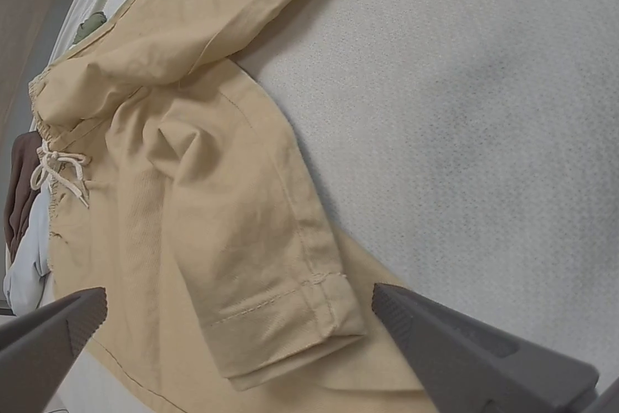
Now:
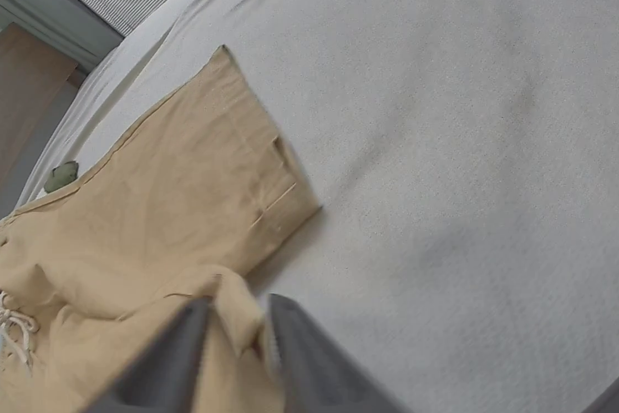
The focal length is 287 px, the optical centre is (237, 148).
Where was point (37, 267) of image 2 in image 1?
[91, 67]
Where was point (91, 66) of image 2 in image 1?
out of view
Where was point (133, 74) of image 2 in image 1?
out of view
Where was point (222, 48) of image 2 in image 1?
out of view
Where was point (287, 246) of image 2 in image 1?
out of view
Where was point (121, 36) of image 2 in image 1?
out of view
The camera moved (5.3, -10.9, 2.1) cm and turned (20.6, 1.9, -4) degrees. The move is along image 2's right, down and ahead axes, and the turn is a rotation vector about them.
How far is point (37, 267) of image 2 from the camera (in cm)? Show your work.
Same point in image 1: (91, 67)
Lens distortion: too large to triangulate
Estimated depth ≈ 23.3 cm
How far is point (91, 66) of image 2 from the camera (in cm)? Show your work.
Same point in image 1: out of view, so can't triangulate
Estimated depth ≈ 127.6 cm
